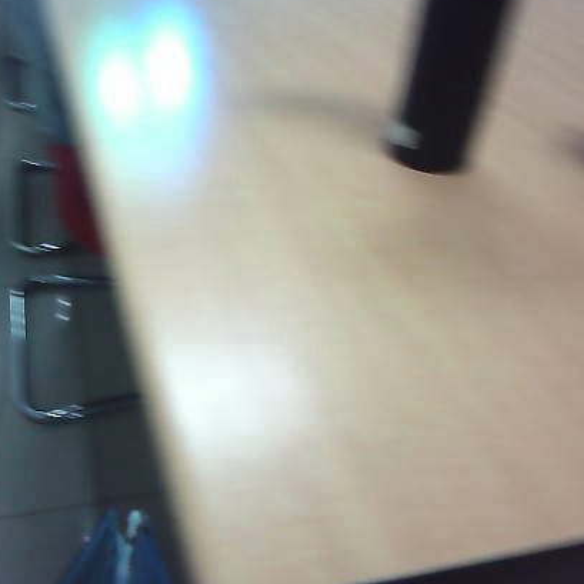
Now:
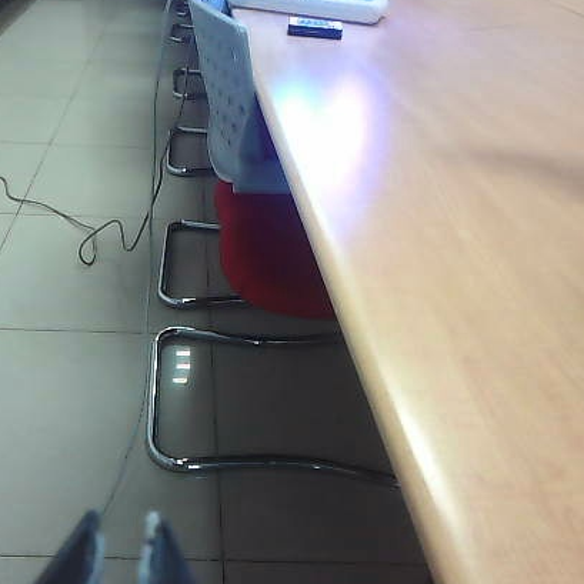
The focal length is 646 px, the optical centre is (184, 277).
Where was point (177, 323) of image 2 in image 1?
[40, 272]
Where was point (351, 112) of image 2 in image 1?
[152, 59]
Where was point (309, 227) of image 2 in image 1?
[98, 203]
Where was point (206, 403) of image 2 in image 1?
[73, 348]
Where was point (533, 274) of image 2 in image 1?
[303, 232]
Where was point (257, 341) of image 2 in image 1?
hidden
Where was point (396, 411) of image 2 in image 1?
[161, 401]
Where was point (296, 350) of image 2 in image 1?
hidden
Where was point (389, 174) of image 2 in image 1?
[182, 132]
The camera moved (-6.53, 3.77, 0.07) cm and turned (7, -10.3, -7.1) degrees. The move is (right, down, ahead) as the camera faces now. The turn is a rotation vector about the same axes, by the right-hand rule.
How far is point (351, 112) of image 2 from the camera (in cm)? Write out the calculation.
Match in image 1: (152, 59)
Lens distortion: small
Corrected for the turn = (152, 59) rotated by (-7, 10.3, 7.1) degrees = (290, 147)
Disparity in x = 290 − 351 = -61 px
Pixels from centre = 290 − 184 = 106 px
Depth = (focal length × move right − pixels from centre × move ahead) ÷ disparity = (646 × (-6.53) − 106 × 0.07) ÷ (-61) = (-4218.38 − 7.42) ÷ (-61) = -4225.8 ÷ (-61) = 69.3 cm
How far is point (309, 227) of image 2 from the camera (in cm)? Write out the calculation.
Match in image 1: (98, 203)
Lens distortion: small
Corrected for the turn = (98, 203) rotated by (-7, 10.3, 7.1) degrees = (219, 280)
Disparity in x = 219 − 309 = -90 px
Pixels from centre = 219 − 184 = 35 px
Depth = (focal length × move right − pixels from centre × move ahead) ÷ disparity = (646 × (-6.53) − 35 × 0.07) ÷ (-90) = (-4218.38 − 2.45) ÷ (-90) = -4220.83 ÷ (-90) = 46.9 cm
